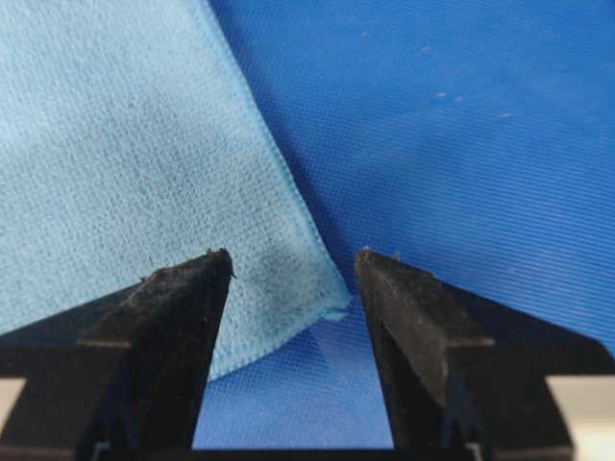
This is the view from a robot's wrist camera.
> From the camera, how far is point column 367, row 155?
It's 19.4 centimetres away.
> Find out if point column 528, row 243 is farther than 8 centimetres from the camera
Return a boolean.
true
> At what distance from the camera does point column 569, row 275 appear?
The depth is 19.1 centimetres.
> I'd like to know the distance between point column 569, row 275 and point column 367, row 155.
roughly 7.2 centimetres
